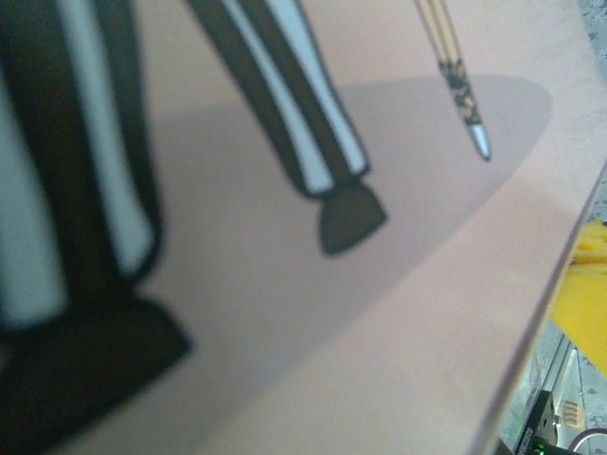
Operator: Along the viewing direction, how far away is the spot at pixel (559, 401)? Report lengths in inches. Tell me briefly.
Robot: Somewhere near 19.7in.
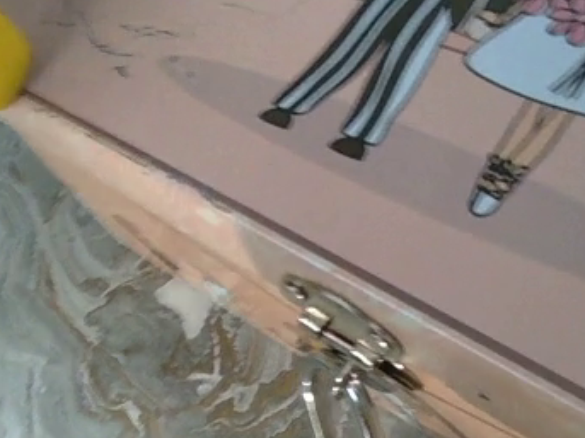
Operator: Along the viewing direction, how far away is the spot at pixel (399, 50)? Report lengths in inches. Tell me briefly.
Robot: Somewhere near 4.6in.
